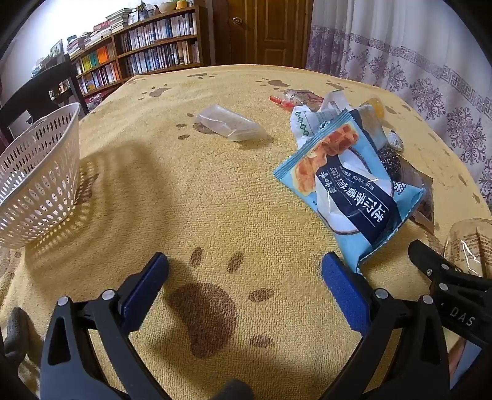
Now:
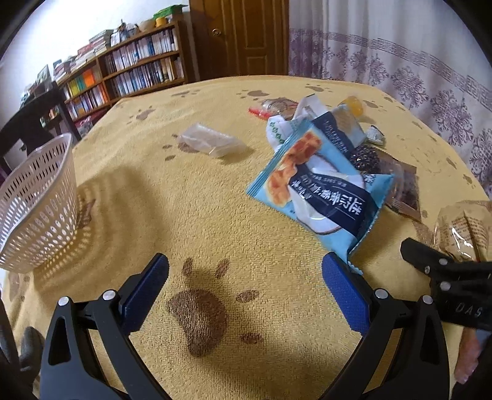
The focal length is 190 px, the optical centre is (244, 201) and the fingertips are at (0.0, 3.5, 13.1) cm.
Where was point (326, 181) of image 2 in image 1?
[354, 179]
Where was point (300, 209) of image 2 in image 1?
[323, 202]
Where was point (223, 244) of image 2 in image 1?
[238, 235]
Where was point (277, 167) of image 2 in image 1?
[308, 154]
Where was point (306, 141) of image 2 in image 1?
[342, 133]
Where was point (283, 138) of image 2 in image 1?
[308, 129]
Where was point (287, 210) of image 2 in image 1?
[310, 200]
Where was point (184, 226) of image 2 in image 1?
[194, 211]
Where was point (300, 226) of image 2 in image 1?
[321, 224]
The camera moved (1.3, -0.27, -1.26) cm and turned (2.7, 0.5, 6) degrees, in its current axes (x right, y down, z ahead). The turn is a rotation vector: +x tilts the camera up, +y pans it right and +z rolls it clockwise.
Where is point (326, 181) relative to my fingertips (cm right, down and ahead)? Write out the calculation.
Same point in image 1: (354, 179)
Lens distortion: too large to triangulate
Depth: about 11.5 cm
Right of the camera: about 5.3 cm
Down from the camera: about -1.3 cm
Offset = (right, down, depth) - fingertips = (5.3, -1.3, 11.5) - (0.0, 3.5, 13.1) = (5.3, -4.8, -1.6) cm
Would closing now pinch that exact spot? no
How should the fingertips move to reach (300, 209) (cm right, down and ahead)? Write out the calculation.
Same point in image 1: (323, 202)
Lens distortion: too large to triangulate
Depth: about 12.0 cm
Right of the camera: about 3.7 cm
Down from the camera: about 0.5 cm
Offset = (right, down, depth) - fingertips = (3.7, 0.5, 12.0) - (0.0, 3.5, 13.1) = (3.7, -3.0, -1.1) cm
Would closing now pinch that exact spot? no
